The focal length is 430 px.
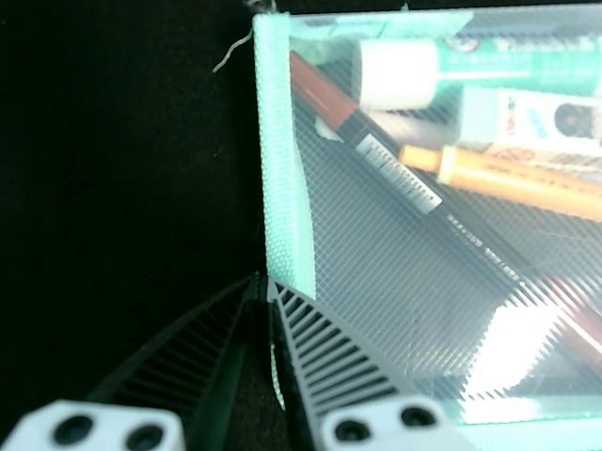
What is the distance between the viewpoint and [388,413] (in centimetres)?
7.5

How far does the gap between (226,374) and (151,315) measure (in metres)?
0.07

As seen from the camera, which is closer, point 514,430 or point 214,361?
point 214,361

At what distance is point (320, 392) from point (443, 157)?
0.10m

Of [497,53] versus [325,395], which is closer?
[325,395]

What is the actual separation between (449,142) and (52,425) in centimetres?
13.8

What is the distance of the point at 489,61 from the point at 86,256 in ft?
0.51

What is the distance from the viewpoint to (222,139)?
155mm

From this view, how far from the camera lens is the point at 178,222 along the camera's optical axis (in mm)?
154

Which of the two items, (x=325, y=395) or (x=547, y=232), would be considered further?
(x=547, y=232)

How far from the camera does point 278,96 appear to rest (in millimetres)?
139

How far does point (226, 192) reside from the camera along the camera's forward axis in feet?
0.51

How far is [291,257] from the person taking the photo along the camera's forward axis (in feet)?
0.45

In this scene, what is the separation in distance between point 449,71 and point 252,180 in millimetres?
78

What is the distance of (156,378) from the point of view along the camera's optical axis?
0.09 meters

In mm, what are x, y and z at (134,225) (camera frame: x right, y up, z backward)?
(-56, -2, -153)

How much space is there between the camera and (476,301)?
6.04 inches

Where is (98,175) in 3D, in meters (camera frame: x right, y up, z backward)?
(-0.068, 0.016, -0.152)

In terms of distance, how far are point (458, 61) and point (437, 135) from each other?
2.5 cm

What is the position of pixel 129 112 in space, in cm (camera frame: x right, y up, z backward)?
(-5.7, 3.8, -15.2)

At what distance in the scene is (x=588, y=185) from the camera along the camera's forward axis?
0.491ft
